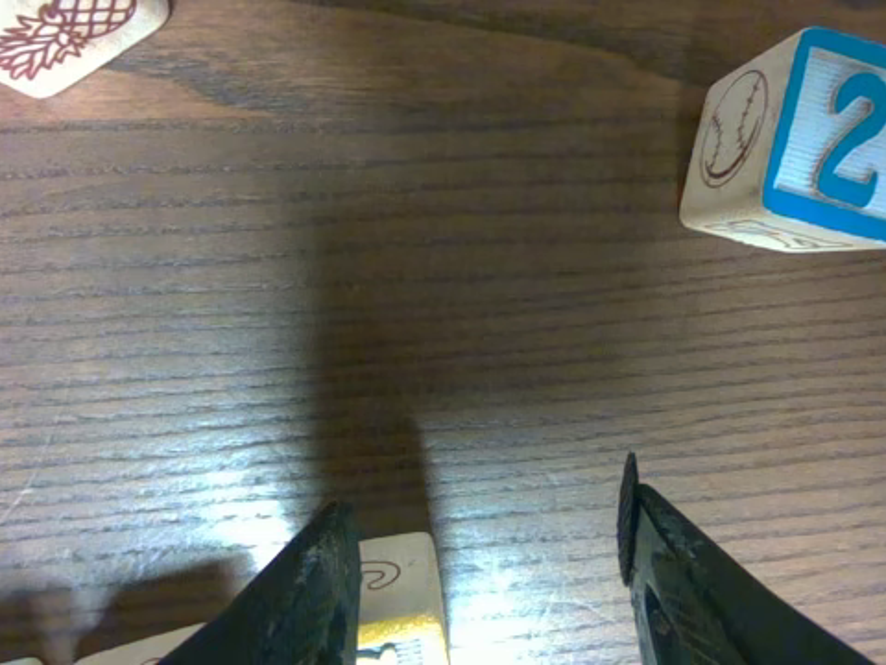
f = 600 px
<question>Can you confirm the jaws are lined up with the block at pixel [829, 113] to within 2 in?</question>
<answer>no</answer>
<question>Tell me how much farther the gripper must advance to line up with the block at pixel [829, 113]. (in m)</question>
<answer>The block at pixel [829, 113] is 0.028 m ahead.</answer>
